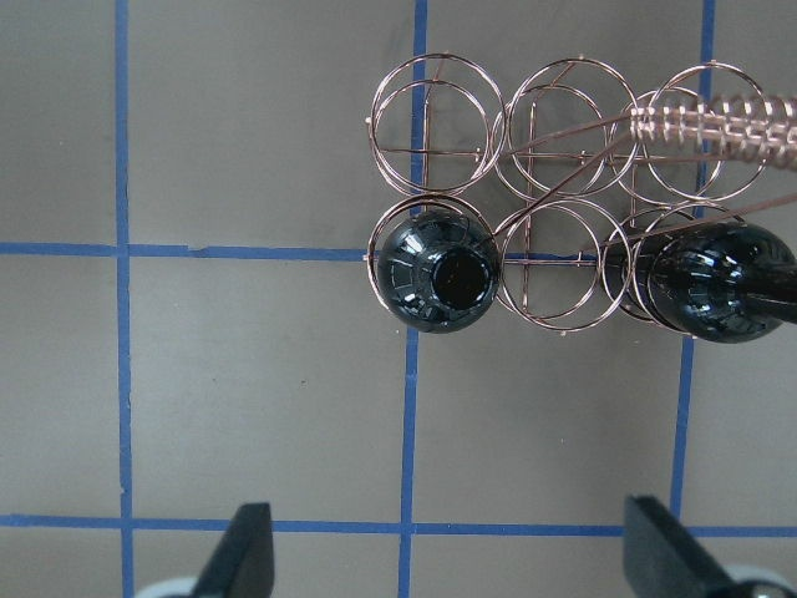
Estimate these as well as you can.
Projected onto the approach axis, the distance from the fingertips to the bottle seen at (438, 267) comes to 7.8 cm.
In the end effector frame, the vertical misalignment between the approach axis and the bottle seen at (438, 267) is 6.5 cm up.
